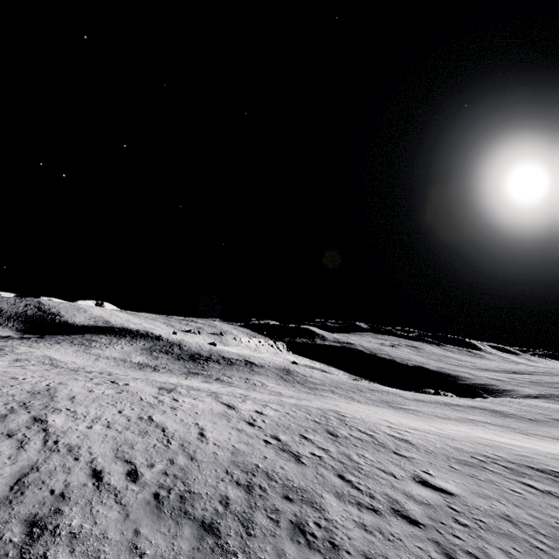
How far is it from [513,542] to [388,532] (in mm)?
3936

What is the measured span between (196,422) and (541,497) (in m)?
15.3

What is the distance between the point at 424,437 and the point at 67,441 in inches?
782

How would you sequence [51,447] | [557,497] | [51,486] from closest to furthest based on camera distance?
[51,486]
[51,447]
[557,497]

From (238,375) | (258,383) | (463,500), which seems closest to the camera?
(463,500)

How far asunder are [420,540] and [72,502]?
9.65 metres

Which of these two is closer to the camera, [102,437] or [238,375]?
[102,437]

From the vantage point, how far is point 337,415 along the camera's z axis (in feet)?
71.7

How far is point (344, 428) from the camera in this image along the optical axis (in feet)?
56.9

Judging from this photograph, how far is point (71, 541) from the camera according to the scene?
6.32 metres

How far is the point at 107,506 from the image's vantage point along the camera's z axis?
7.50m

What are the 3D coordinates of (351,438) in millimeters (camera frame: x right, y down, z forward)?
(3948, 8733, 15312)

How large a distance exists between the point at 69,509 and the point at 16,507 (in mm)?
1211

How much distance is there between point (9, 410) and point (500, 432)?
41.5 meters

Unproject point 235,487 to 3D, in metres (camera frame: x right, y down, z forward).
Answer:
(-1.44, 6.78, 9.10)

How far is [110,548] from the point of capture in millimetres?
6273

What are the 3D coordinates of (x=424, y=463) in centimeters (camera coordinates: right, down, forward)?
(693, 881, 1339)

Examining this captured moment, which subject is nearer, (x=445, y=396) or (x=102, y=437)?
(x=102, y=437)

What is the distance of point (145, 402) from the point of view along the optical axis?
52.9 feet

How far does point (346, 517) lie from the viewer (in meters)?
8.46

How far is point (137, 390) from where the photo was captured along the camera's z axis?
18859 mm

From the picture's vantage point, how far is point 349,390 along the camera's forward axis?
51531 mm

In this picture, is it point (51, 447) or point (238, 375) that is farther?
point (238, 375)
